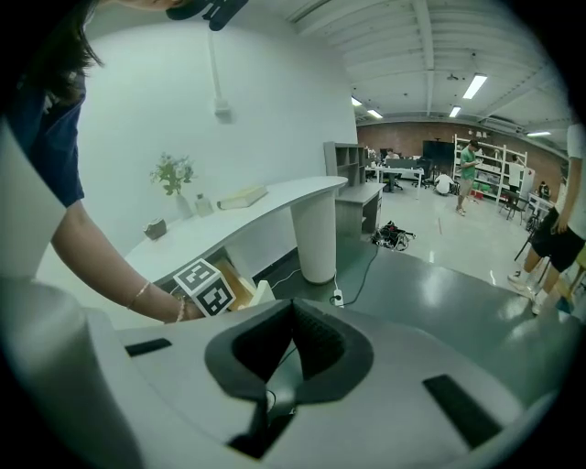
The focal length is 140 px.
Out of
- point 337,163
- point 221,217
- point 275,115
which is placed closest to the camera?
point 221,217

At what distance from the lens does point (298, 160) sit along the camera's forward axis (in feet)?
3.732

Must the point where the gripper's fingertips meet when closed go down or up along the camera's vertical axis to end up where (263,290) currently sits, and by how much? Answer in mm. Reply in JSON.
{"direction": "down", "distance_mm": 56}

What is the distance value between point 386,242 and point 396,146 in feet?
14.509

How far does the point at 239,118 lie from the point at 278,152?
0.379 m

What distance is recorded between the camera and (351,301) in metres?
0.847

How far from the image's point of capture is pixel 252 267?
1.130 meters

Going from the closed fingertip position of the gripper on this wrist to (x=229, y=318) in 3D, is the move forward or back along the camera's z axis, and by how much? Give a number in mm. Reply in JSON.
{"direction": "back", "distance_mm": 36}

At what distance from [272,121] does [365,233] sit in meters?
1.851

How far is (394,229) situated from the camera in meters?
1.775

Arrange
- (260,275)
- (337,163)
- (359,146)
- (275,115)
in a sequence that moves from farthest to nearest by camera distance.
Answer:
(359,146)
(337,163)
(260,275)
(275,115)

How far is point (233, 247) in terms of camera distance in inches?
18.73

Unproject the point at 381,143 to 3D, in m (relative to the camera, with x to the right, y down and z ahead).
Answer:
(3.225, -3.232, 3.996)

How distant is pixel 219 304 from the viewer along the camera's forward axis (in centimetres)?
20.7

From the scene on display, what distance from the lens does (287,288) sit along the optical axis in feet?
3.510

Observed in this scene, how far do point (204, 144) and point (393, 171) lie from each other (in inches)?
155.09

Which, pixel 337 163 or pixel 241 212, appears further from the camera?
pixel 337 163

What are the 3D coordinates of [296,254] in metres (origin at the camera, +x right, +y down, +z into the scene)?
(0.038, 0.228, 1.421)

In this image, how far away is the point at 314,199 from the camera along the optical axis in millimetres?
713

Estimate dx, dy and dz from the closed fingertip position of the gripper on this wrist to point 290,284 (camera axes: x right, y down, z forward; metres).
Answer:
(-0.008, 0.377, 0.989)

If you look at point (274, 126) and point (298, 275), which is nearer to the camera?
point (274, 126)

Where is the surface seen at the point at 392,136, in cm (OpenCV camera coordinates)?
(343.9, -332.0, 356.6)

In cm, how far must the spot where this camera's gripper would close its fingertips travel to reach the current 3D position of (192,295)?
16.2

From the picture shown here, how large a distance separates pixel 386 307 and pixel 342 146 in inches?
61.74

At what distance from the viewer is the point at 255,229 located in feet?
3.470

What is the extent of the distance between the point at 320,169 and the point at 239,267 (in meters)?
1.254

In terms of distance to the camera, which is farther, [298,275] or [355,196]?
[355,196]
